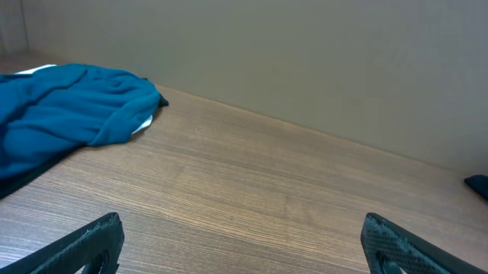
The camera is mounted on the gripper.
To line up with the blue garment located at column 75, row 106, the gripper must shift left.
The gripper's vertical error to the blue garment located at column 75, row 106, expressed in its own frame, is 0.047 m down.
